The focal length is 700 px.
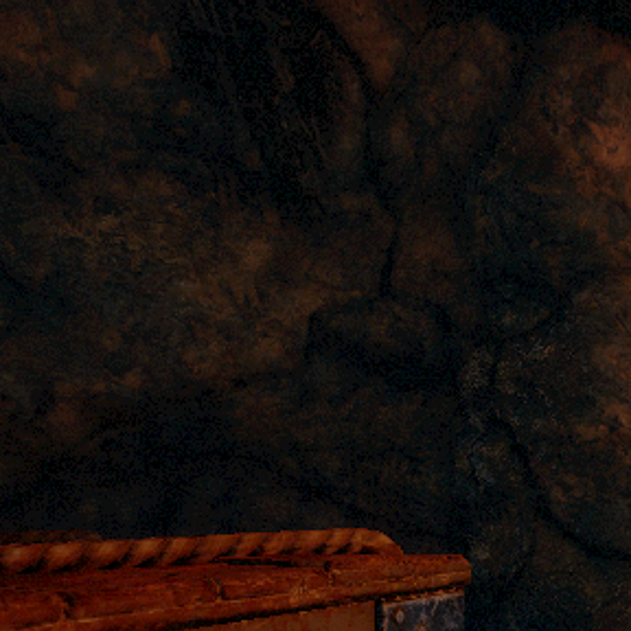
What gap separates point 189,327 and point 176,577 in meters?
3.84

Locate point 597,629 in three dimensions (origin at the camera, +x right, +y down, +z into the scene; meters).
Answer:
(1.80, 2.02, 4.04)

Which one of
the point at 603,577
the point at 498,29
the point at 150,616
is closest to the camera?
the point at 150,616

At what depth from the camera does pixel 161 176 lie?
494 cm

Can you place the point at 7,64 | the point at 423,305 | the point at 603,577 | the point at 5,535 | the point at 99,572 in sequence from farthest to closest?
the point at 423,305 → the point at 7,64 → the point at 603,577 → the point at 5,535 → the point at 99,572

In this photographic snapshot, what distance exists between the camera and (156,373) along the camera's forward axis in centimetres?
457

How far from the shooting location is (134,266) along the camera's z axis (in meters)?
4.79

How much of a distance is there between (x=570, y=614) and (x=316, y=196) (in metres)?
3.27

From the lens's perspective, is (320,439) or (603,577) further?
(320,439)

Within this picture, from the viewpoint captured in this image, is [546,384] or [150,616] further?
[546,384]

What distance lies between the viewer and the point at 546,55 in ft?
15.7

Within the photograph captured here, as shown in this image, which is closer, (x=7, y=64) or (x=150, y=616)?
(x=150, y=616)

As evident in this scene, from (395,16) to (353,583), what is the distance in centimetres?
424

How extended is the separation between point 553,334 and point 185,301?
2.49 meters

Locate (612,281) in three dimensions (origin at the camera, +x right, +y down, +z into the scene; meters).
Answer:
(2.08, -0.25, 4.67)

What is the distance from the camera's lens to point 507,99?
4.98 m

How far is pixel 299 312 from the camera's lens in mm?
5090

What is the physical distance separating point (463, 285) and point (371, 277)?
2.32ft

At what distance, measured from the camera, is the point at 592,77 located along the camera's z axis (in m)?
4.55

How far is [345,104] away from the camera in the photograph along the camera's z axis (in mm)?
4608

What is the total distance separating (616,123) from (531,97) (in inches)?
24.3

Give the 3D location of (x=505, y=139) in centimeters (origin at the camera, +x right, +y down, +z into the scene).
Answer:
(137, -124, 498)

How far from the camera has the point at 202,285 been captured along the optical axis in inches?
190
